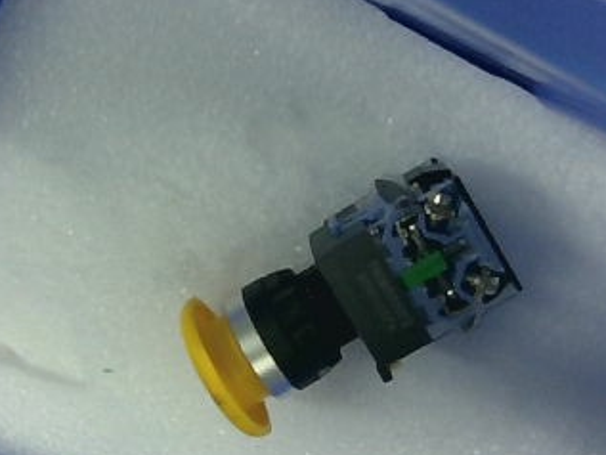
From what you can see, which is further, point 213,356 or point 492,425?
point 492,425

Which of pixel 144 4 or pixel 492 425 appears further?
pixel 492 425

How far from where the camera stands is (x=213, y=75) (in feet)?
0.754

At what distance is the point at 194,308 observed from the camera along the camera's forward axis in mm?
225

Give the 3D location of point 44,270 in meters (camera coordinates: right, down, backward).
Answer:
(-0.071, 0.012, -0.243)

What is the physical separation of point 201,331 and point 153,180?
0.046 meters

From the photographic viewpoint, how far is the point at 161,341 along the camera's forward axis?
24.8 centimetres

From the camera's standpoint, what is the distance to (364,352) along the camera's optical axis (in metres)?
0.250

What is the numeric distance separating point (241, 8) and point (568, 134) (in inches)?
3.61

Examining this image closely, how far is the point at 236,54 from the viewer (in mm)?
229

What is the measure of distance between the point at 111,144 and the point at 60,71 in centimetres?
2.3

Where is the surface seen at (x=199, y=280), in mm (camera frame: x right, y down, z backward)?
(-28, 14, -244)

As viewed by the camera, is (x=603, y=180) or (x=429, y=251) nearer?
(x=429, y=251)

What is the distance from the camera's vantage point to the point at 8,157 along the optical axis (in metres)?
0.235

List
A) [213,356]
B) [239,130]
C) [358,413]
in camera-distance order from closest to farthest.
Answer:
[213,356] → [239,130] → [358,413]

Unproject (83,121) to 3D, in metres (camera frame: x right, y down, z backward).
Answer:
(-0.059, -0.028, -0.233)

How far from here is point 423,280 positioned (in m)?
0.214

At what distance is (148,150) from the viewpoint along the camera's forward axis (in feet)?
0.770

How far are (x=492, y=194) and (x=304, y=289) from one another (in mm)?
60

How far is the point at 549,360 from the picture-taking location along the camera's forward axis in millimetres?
251

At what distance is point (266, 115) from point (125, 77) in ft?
0.126

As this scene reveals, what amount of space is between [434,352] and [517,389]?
0.025 metres

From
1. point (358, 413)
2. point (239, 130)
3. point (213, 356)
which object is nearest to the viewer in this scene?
point (213, 356)
